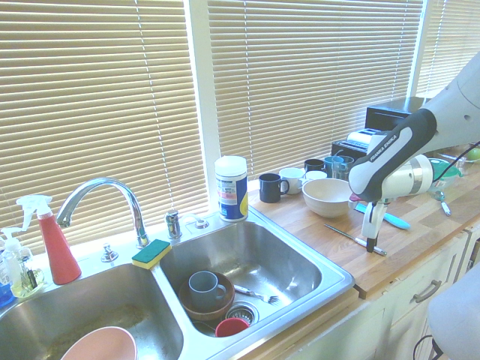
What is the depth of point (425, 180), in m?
0.631
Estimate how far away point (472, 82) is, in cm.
42.4
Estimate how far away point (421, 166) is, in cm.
63.1
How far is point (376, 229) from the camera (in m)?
0.731
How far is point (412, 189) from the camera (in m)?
0.639
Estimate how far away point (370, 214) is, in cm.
71.9
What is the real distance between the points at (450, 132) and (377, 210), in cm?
30.0
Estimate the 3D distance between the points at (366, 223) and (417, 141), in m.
0.295
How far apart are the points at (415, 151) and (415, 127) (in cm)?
4.4
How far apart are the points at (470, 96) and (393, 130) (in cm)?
13.3
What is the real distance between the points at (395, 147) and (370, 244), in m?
0.378
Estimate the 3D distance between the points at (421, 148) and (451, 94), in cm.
9.3
